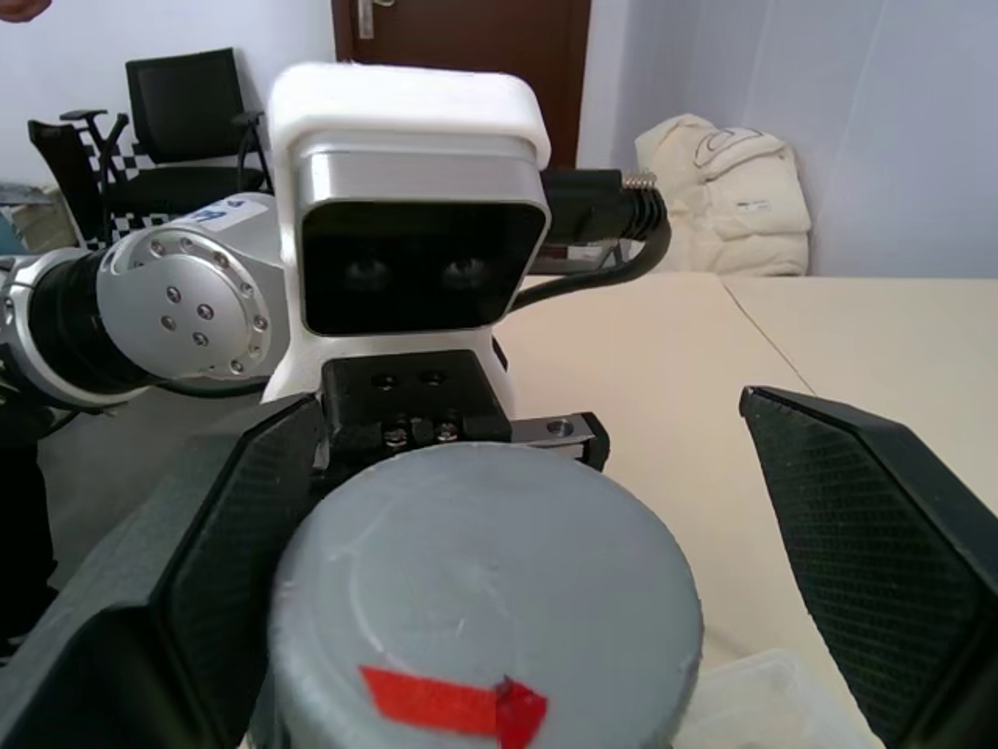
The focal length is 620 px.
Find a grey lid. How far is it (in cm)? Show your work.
Pixel: (476, 565)
Edges: (275, 596), (696, 596)
Apparent span = 696 - 275 = 421 px
Physical span ≈ 4.9 cm
Distance from the camera = focal length × physical span / apparent span = 620 × 4.9 / 421 = 7.2 cm
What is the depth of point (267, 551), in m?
0.070
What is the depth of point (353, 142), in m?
0.103
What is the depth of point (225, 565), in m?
0.062
